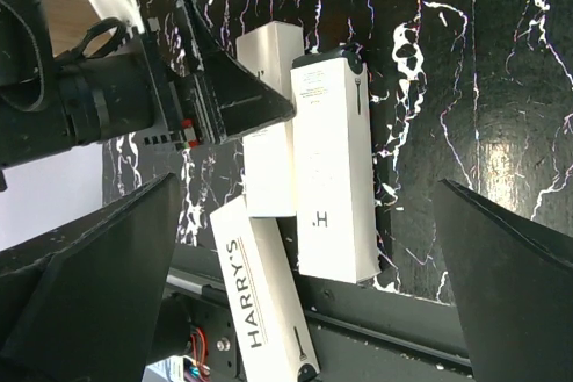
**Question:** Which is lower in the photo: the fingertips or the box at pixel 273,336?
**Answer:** the box at pixel 273,336

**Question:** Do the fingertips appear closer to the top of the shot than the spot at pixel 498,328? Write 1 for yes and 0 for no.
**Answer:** 1

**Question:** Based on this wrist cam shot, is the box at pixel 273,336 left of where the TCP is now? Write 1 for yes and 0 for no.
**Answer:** 1

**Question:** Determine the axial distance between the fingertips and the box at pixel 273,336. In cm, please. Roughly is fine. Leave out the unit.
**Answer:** 3

